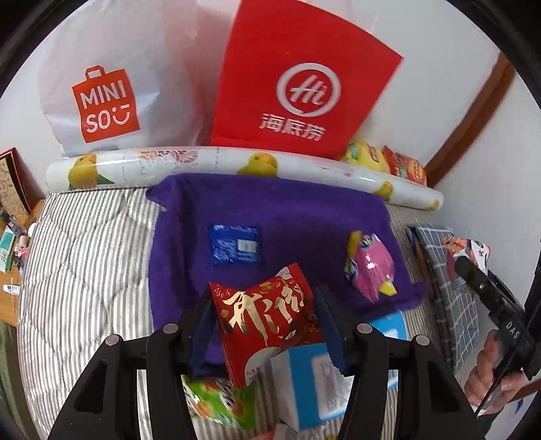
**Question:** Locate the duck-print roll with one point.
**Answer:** (236, 166)

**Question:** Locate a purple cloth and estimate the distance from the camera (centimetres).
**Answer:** (287, 216), 29.1 cm

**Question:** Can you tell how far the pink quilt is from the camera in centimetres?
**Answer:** No pink quilt visible

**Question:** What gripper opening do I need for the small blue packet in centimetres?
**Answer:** 5.6 cm

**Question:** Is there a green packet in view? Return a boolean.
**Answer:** True

